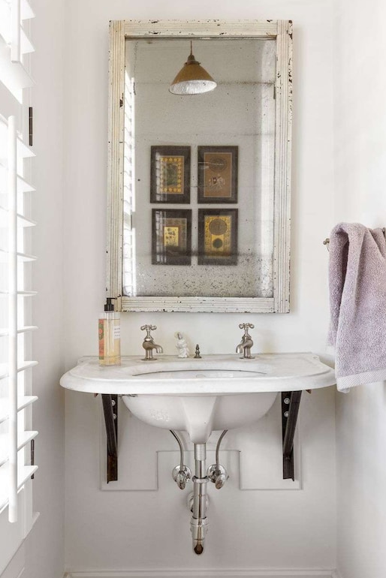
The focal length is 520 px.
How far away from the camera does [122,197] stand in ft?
5.25

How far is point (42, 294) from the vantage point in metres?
1.38

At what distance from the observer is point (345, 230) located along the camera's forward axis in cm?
118

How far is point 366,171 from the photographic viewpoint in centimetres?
136

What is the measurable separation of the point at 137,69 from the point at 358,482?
4.46 ft

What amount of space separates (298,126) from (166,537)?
4.39ft

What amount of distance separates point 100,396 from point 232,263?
0.58 meters

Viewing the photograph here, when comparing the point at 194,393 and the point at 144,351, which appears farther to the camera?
the point at 144,351

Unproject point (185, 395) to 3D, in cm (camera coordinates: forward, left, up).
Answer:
(124, 2, -25)

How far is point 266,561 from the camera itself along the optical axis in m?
1.58

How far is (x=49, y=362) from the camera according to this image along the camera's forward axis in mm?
1431

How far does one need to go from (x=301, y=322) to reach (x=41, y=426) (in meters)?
0.83

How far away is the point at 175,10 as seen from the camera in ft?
5.43

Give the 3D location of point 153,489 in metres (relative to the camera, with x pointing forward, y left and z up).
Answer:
(1.59, 0.12, -0.62)

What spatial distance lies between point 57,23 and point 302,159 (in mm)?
836

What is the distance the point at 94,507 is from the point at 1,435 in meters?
0.72

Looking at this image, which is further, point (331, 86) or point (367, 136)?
point (331, 86)

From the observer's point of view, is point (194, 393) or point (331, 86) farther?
point (331, 86)

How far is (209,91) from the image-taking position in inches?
64.2

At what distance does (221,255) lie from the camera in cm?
161

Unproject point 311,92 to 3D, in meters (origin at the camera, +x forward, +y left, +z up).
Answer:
(1.66, -0.37, 0.61)
